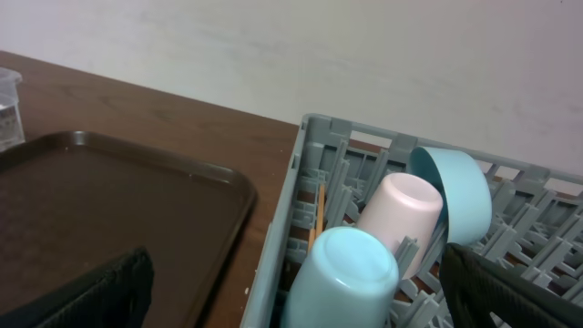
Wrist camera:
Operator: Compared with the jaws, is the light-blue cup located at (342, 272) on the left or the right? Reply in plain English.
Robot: The light-blue cup located at (342, 272) lies to the gripper's right.
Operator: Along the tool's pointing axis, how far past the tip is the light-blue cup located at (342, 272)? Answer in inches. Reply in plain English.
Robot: Along the gripper's pointing direction, the light-blue cup located at (342, 272) lies ahead of the fingertips by 2.4 in.
